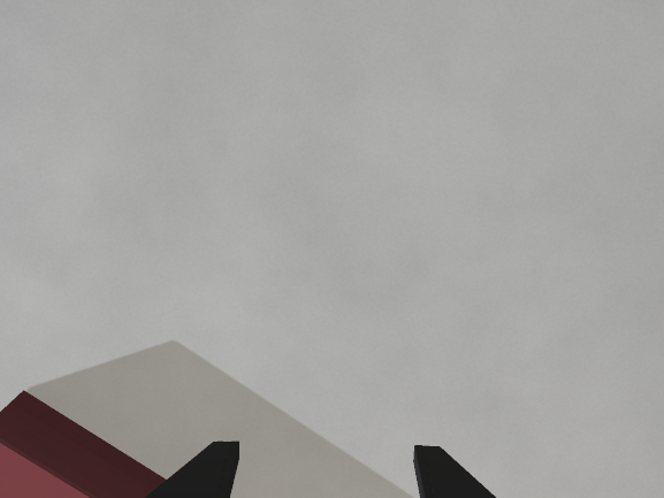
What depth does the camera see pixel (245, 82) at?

20.2 cm

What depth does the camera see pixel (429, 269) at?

21.4 cm

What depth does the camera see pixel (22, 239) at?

22.1 cm

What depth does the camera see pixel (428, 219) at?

21.0 cm

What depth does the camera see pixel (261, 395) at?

23.1 cm

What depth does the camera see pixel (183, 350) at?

22.9 cm

